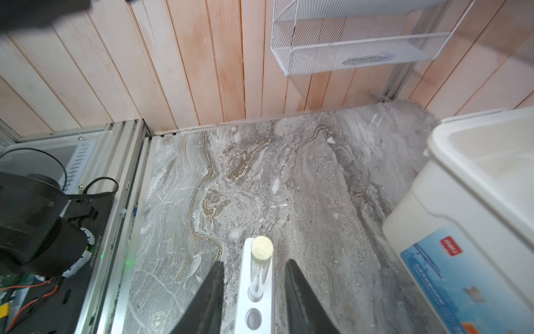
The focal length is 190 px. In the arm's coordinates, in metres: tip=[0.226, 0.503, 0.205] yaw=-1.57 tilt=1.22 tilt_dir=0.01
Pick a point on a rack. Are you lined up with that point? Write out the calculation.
Rack: at (241, 288)
Spot straight below the gripper: (254, 311)
Error right in the picture ≈ -0.015 m
Error up in the picture ≈ 0.020 m
Picture right, in the arm's axes = (cos(yaw), sin(yaw)) = (cos(-1.57), sin(-1.57)) = (0.001, -1.000)
Picture up, in the arm's axes = (-sin(yaw), cos(yaw)) = (1.000, 0.001)
Move = error right × picture right + error up × picture up = -0.015 × (0.001, -1.000) + 0.020 × (1.000, 0.001) = (0.020, 0.015) m
Goal = tip + move = (0.226, 0.503) + (0.020, 0.015) = (0.246, 0.518) m
Length of the move = √(0.020² + 0.015²) = 0.025 m
Lined up (within 0.02 m)? 0.025 ≥ 0.02, so no
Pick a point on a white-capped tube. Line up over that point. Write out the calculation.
White-capped tube: at (262, 248)
Spot straight below the gripper: (254, 311)
Error right in the picture ≈ 0.006 m
Error up in the picture ≈ 0.019 m
Picture right, in the arm's axes = (cos(yaw), sin(yaw)) = (cos(-1.57), sin(-1.57)) = (0.001, -1.000)
Picture up, in the arm's axes = (-sin(yaw), cos(yaw)) = (1.000, 0.001)
Move = error right × picture right + error up × picture up = 0.006 × (0.001, -1.000) + 0.019 × (1.000, 0.001) = (0.019, -0.006) m
Goal = tip + move = (0.226, 0.503) + (0.019, -0.006) = (0.245, 0.497) m
Length of the move = √(0.019² + (-0.006)²) = 0.01992 m
Lined up before the move (within 0.02 m)? 0.01992 < 0.02, so yes
